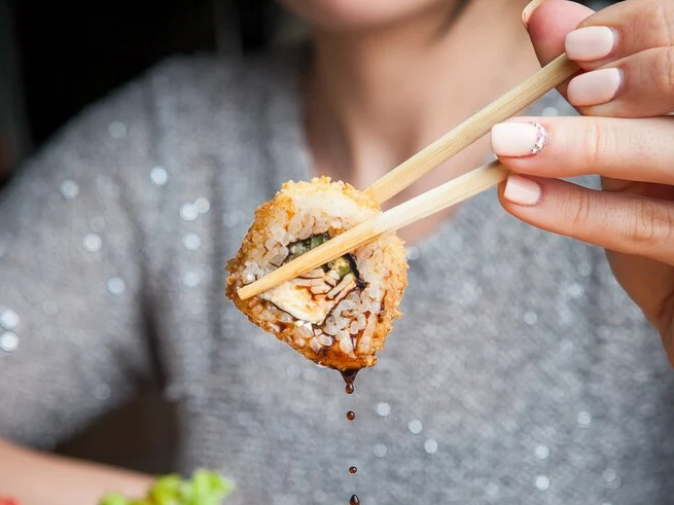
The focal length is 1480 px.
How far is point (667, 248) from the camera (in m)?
0.41
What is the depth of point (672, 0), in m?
0.39
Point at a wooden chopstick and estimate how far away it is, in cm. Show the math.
Pixel: (417, 171)
Opposite edges: (241, 297), (577, 66)
Size in the image = sqrt((577 - 241)**2 + (297 - 66)**2) = 408 px
True size ~ 10.5 cm
Distance = focal length * true size / size in the image = 1480 * 10.5 / 408 = 38.1 cm
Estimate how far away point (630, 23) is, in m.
0.39
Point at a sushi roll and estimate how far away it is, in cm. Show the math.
Pixel: (329, 290)
Opposite edges: (280, 189), (368, 366)
Size in the image = sqrt((368 - 280)**2 + (366 - 189)**2) = 198 px
True size ~ 5.3 cm
Distance = focal length * true size / size in the image = 1480 * 5.3 / 198 = 39.6 cm
